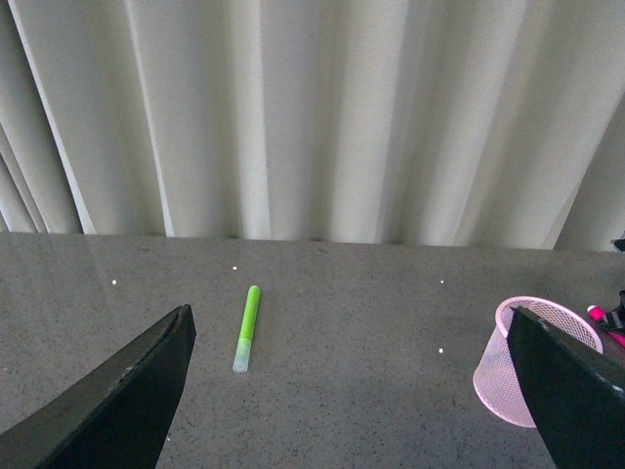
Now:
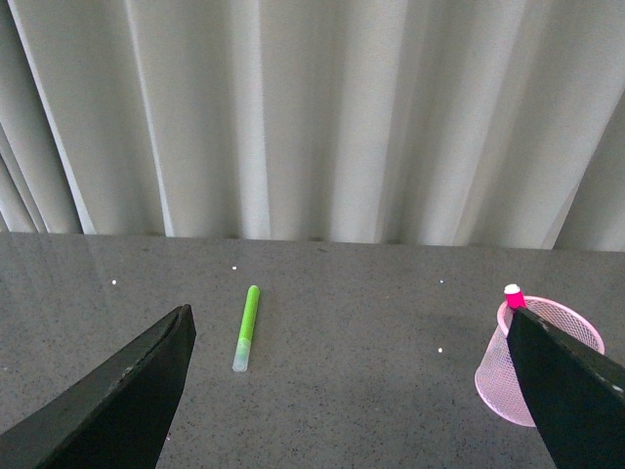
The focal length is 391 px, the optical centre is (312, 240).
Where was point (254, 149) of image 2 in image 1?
[254, 150]
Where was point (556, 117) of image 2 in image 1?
[557, 117]
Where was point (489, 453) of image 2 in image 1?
[490, 454]
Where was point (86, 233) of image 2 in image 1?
[86, 233]
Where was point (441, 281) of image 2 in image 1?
[442, 282]
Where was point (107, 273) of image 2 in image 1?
[108, 273]
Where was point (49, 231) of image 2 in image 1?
[49, 231]
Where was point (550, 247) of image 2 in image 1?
[550, 248]
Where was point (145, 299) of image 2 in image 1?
[145, 299]
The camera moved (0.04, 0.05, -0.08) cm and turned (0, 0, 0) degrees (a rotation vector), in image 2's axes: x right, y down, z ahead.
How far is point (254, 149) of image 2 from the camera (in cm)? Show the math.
In image 1: (254, 150)
Lens distortion: small
Corrected for the turn = (254, 150) rotated by (0, 0, 0) degrees = (254, 150)
Parallax in y = 150 − 149 = 1 px, too small to triangulate
Depth ≈ 56.8 cm
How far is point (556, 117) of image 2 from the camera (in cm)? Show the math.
In image 1: (557, 117)
Lens distortion: small
Corrected for the turn = (557, 117) rotated by (0, 0, 0) degrees = (557, 117)
Parallax in x = 557 − 556 = 1 px, too small to triangulate
Depth ≈ 56.1 cm
